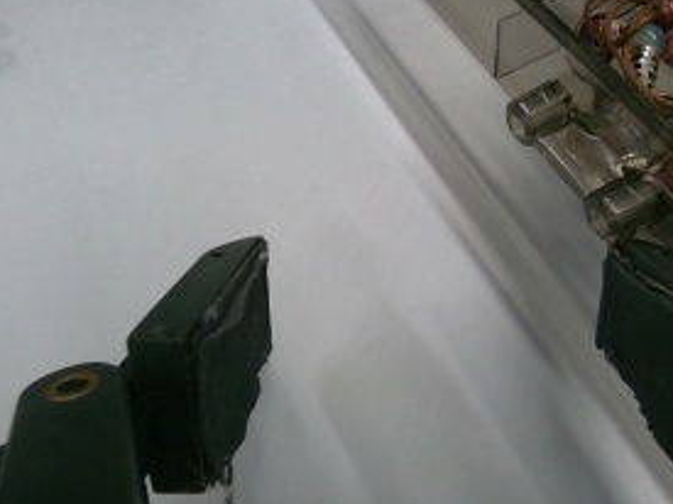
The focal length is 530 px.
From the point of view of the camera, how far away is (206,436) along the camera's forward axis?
7.1cm

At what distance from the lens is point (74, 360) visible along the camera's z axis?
5.13 inches

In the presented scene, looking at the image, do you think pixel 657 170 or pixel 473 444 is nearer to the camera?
pixel 657 170

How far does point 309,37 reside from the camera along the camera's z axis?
0.177 metres

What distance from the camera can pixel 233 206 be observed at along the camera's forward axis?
0.147 metres

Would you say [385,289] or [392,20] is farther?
[392,20]

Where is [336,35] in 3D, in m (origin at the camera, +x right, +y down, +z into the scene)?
(0.000, -0.072, 0.176)

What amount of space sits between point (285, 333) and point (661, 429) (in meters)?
0.080

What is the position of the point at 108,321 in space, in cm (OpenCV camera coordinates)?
(-5.4, 1.7, 13.4)

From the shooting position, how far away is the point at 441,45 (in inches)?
6.67

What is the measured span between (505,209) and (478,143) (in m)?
0.023

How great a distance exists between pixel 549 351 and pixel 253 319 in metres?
0.070

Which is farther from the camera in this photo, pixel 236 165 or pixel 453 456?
pixel 236 165

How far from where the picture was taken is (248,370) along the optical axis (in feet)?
0.284

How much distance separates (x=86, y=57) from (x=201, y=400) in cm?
15.3

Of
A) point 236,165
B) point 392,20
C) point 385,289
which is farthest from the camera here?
point 392,20

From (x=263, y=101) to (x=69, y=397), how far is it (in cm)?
11.7

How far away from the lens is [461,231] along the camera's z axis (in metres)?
0.136

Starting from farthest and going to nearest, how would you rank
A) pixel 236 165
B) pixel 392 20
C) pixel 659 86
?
1. pixel 392 20
2. pixel 236 165
3. pixel 659 86

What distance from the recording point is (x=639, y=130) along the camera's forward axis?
89mm

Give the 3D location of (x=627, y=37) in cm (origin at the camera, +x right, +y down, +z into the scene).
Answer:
(6.2, -4.5, 10.6)

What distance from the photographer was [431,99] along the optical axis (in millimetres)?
159

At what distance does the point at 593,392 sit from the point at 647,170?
0.053m
